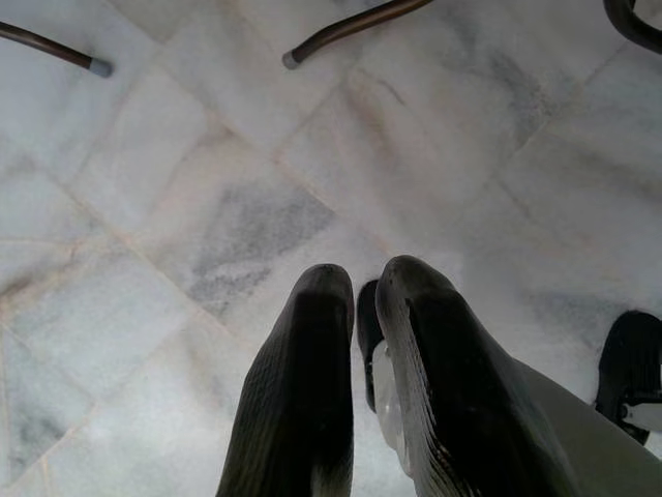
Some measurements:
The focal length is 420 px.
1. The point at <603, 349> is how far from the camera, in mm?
610
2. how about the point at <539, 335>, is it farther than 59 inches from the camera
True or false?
false
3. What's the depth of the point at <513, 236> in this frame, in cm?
63
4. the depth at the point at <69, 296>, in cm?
69
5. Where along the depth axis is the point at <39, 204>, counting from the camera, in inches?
28
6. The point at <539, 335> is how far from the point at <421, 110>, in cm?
39
